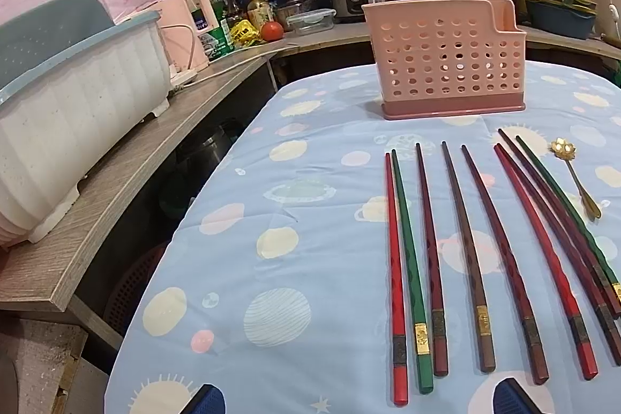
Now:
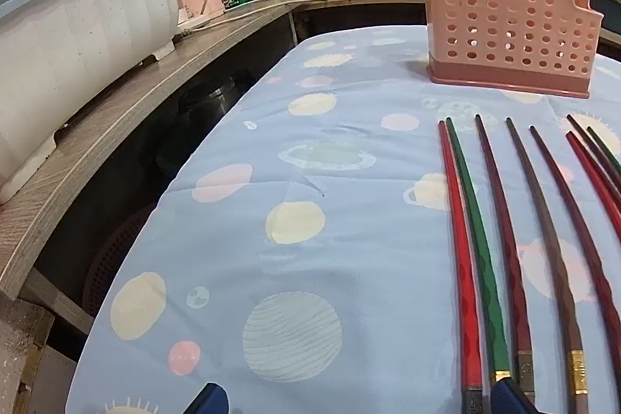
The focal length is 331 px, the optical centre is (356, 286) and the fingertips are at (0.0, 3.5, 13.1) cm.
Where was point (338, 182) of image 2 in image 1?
[308, 210]
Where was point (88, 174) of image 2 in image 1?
[116, 216]
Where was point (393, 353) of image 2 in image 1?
[345, 320]
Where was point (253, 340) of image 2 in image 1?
[250, 323]
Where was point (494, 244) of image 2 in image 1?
[420, 241]
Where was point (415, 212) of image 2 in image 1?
[363, 225]
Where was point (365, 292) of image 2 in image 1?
[327, 283]
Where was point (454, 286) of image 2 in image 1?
[388, 272]
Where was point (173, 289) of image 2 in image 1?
[191, 297]
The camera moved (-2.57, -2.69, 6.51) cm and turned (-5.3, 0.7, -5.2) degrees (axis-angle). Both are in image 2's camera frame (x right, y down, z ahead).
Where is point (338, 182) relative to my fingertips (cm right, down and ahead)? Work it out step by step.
Match in image 1: (308, 210)
Lens distortion: small
With the camera's turn undone = (308, 210) rotated by (5.3, -0.7, 5.2) degrees = (311, 172)
Shift in x = 311 − 338 = -27 px
Pixels from centre = 311 − 356 = -45 px
Depth = (focal length × move right − pixels from centre × move ahead) ÷ shift = (331 × (-2.57) − (-45) × 6.51) ÷ (-27) = (-850.67 − (-292.95)) ÷ (-27) = -557.72 ÷ (-27) = 20.7 cm
Right of the camera ≈ -1.2 cm
Down from the camera ≈ -6.8 cm
Offset = (right, down, depth) − fingertips = (-1.2, -6.8, 20.7) − (0.0, 3.5, 13.1) = (-1.2, -10.3, 7.6) cm
Is that point where the fingertips would close? no
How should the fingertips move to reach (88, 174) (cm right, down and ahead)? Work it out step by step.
Match in image 1: (116, 216)
Lens distortion: too large to triangulate
Depth by eye ≈ 17.2 cm
Right of the camera ≈ -19.7 cm
Down from the camera ≈ -8.3 cm
Offset = (right, down, depth) − fingertips = (-19.7, -8.3, 17.2) − (0.0, 3.5, 13.1) = (-19.7, -11.8, 4.1) cm
Is that point where the fingertips would close? no
